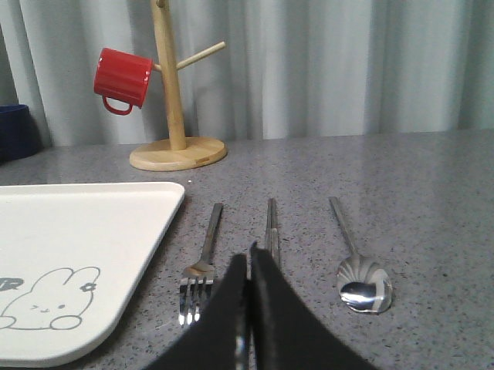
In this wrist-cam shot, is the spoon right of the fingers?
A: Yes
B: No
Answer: A
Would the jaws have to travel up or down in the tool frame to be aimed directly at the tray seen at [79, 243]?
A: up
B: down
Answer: B
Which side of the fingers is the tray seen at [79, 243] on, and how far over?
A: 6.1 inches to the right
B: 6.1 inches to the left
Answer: B
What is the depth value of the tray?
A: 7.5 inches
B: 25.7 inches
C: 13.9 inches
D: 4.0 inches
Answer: C
